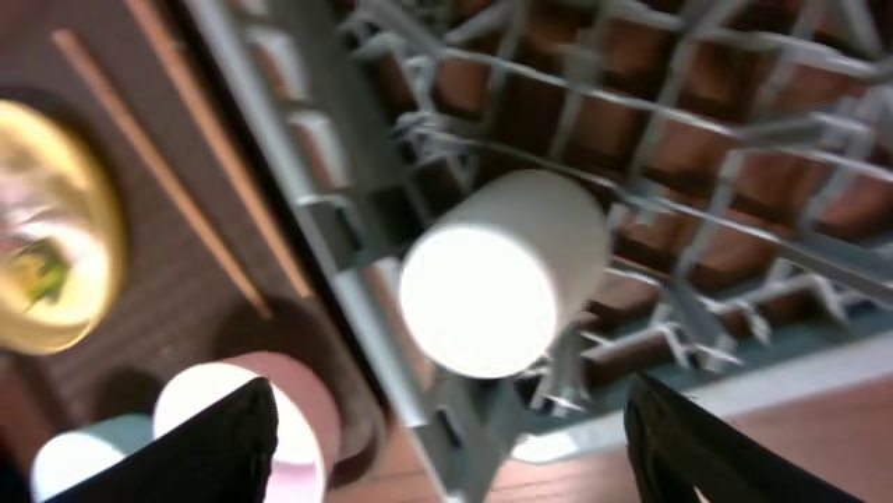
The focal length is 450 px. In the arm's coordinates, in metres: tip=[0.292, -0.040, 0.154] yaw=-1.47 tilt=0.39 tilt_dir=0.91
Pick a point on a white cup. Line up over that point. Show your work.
White cup: at (504, 267)
Going straight down, the gripper lands at: (493, 328)
Error right in the image ≈ 0.003 m
Error up in the image ≈ 0.022 m
Image right, in the arm's axes = (cos(yaw), sin(yaw)) = (cos(-1.47), sin(-1.47)) = (0.101, -0.995)
Image up, in the arm's axes = (-sin(yaw), cos(yaw)) = (0.995, 0.101)
Move = error right * image right + error up * image up = 0.003 * (0.101, -0.995) + 0.022 * (0.995, 0.101) = (0.022, -0.001) m
Target = tip + move = (0.292, -0.040) + (0.022, -0.001) = (0.314, -0.041) m
Length of the move = sqrt(0.022^2 + (-0.001)^2) = 0.022 m
Lined up before the move (within 0.02 m)? 0.022 >= 0.02, so no
